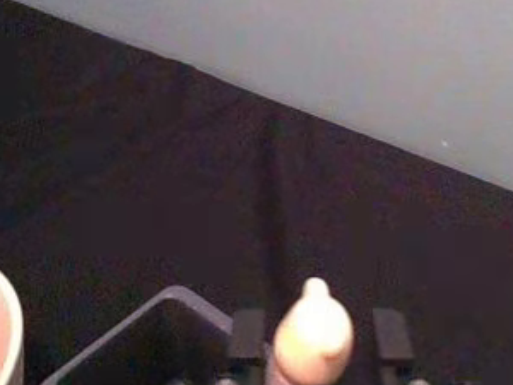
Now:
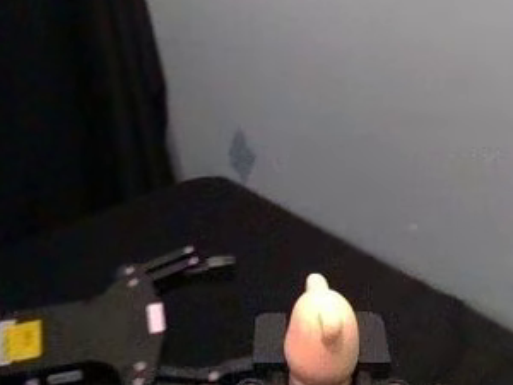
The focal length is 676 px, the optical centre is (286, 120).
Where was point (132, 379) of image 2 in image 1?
out of view
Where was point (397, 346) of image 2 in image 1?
[117, 105]
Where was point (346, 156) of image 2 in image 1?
out of view
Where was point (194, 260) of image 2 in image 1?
out of view
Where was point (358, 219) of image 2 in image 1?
out of view
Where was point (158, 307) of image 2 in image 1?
out of view
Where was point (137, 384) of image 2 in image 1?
out of view
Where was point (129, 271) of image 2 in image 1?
out of view
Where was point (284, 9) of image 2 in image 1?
out of view
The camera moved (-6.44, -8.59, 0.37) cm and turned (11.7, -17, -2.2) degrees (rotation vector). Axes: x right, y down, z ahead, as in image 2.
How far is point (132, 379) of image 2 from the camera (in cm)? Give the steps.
In image 1: out of view, so can't triangulate
Depth: about 37.1 cm
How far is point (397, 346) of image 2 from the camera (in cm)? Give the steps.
In image 1: (117, 105)
Lens distortion: small
Corrected for the turn = (117, 105) rotated by (-11.7, 17, 2.2) degrees = (319, 241)
Shift in y = 241 - 346 = -105 px
Pixels from centre = 241 - 120 = 121 px
Depth = (focal length * move down - pixels from centre * move ahead) / shift = (676 * (-8.59) - 121 * 0.37) / (-105) = (-5806.84 - 44.77) / (-105) = -5851.61 / (-105) = 55.7 cm
